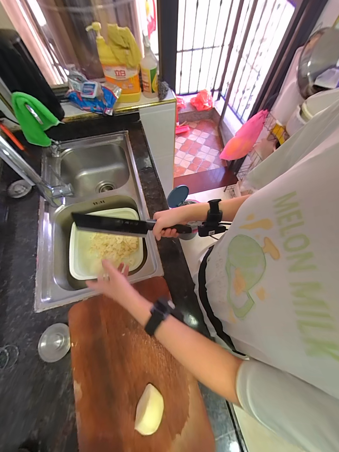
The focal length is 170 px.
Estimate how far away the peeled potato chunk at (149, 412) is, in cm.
35.9
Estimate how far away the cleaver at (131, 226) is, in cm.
44.1
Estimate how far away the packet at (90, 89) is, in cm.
78.1
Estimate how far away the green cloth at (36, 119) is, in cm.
60.7
